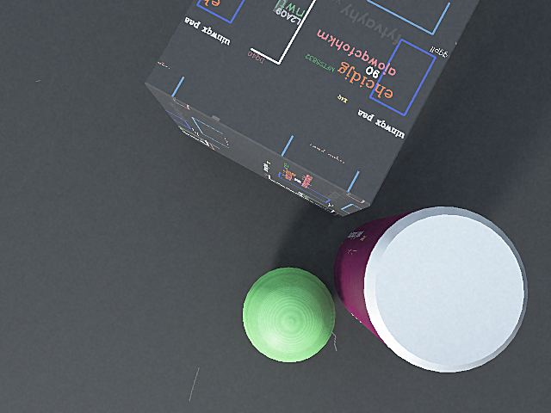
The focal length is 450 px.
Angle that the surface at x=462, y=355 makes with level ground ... 0 degrees
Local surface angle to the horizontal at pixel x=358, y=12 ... 0 degrees
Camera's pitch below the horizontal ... 85 degrees
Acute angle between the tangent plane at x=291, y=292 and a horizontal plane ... 34 degrees
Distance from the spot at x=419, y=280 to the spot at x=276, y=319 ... 8.7 cm
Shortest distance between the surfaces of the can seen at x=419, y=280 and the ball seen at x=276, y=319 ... 0.7 cm
